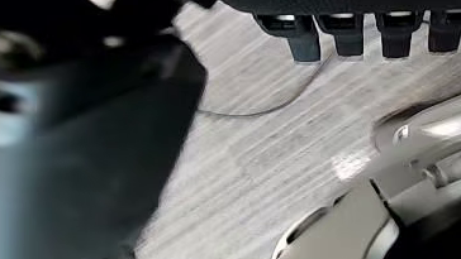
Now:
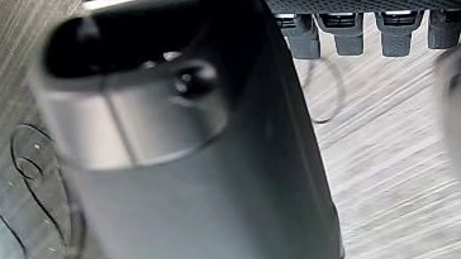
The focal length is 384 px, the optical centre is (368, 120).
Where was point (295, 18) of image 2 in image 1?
on the gripper
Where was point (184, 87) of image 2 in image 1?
on the gripper
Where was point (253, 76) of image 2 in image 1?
on the gripper
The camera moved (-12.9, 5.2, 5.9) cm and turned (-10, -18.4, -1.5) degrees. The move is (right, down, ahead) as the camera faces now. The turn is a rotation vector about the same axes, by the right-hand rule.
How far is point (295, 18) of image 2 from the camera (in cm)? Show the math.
Match in image 1: it moves with the camera, so can't triangulate
Depth by eye ≈ 10.4 cm
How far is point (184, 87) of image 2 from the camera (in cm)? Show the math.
Match in image 1: it moves with the camera, so can't triangulate
Depth by eye ≈ 4.0 cm
